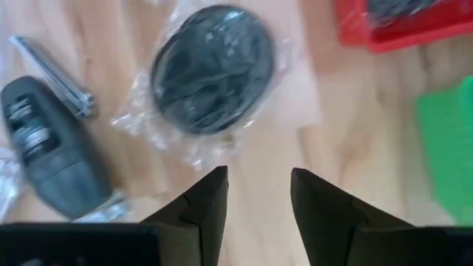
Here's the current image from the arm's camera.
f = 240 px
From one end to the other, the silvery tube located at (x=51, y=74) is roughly 0.085 m.
